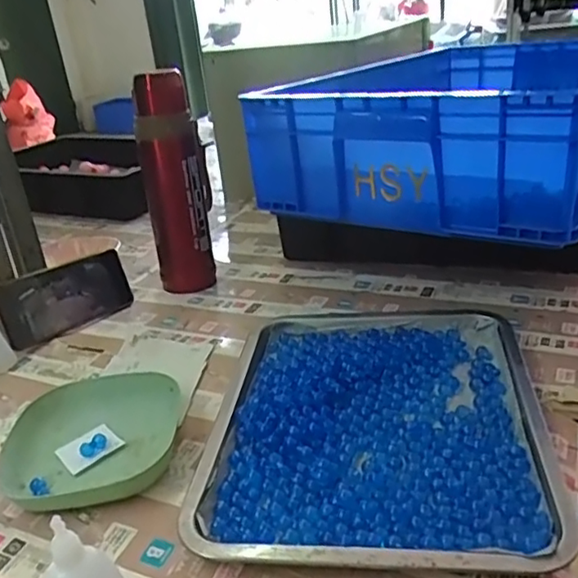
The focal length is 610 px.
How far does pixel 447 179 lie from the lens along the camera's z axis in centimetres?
61.7

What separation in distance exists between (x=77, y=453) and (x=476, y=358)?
36.4cm

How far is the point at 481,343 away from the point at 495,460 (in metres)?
0.16

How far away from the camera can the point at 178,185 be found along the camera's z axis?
29.69 inches

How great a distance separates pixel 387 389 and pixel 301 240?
1.174ft

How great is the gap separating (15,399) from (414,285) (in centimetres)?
46.7

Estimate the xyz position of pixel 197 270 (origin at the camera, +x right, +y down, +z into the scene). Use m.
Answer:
(-0.119, -0.024, 0.791)

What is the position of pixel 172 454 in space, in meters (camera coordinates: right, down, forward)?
(-0.098, 0.140, 0.515)

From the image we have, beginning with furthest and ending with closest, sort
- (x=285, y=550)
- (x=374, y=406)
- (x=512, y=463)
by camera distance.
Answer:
1. (x=374, y=406)
2. (x=512, y=463)
3. (x=285, y=550)

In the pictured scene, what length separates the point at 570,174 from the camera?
1.789 ft

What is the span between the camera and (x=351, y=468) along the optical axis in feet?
1.52

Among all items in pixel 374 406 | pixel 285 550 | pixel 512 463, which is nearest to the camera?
pixel 285 550

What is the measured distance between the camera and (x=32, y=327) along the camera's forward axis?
686 millimetres

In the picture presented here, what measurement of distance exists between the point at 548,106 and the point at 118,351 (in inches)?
19.18

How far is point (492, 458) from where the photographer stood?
450mm

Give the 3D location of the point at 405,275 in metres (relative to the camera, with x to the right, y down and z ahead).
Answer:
(0.148, -0.017, 0.772)

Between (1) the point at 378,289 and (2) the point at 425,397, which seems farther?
(1) the point at 378,289

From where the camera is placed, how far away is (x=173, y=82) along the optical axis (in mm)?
733

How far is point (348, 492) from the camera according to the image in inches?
17.17

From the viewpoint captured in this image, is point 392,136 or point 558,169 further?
point 392,136

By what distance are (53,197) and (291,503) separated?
89.3cm

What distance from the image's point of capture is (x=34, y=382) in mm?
629
